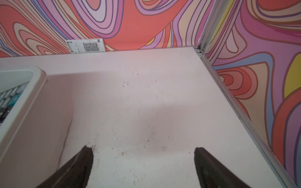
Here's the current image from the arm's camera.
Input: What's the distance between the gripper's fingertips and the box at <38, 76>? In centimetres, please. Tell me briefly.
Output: I'd put it at 20.3 cm.
